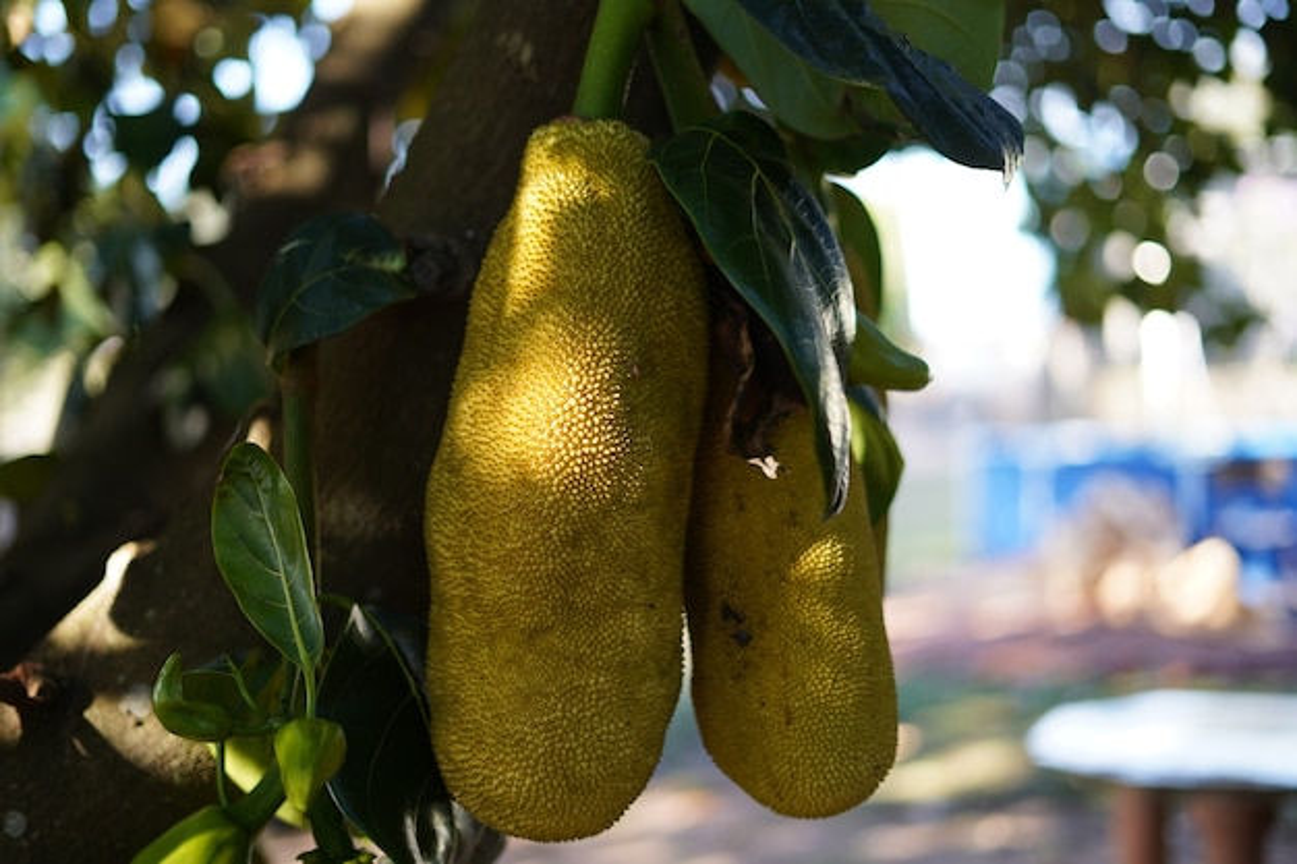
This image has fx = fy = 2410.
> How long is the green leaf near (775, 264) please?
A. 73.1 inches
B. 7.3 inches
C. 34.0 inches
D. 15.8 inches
B
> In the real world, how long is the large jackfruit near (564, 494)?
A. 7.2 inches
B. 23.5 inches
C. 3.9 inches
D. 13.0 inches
D
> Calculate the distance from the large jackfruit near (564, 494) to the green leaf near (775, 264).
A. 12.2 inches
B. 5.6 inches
B
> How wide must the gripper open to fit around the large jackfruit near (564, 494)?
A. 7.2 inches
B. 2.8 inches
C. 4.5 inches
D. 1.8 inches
C
